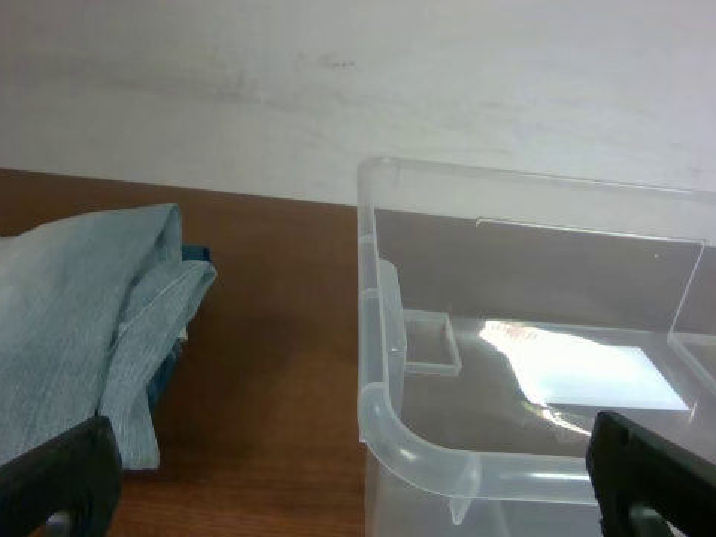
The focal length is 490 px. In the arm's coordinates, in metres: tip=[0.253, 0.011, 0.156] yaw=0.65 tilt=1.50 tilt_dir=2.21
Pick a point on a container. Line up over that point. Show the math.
Container: pixel (387, 406)
Where the gripper would land: below the picture
Gap right in the picture ≈ 0.014 m
Gap up in the picture ≈ 0.045 m
Picture right, in the arm's axes = (cos(yaw), sin(yaw)) = (cos(0.65), sin(0.65)) = (0.796, 0.605)
Picture up, in the arm's axes = (-sin(yaw), cos(yaw)) = (-0.605, 0.796)
Move = gap right · picture right + gap up · picture up = 0.014 · (0.796, 0.605) + 0.045 · (-0.605, 0.796) = (-0.016, 0.044) m
Goal = tip + move = (0.253, 0.011) + (-0.016, 0.044) = (0.237, 0.055) m
Distance to move = √((-0.016)² + 0.044²) = 0.047 m
Lined up before moving (within 0.02 m)? 0.047 ≥ 0.02, so no
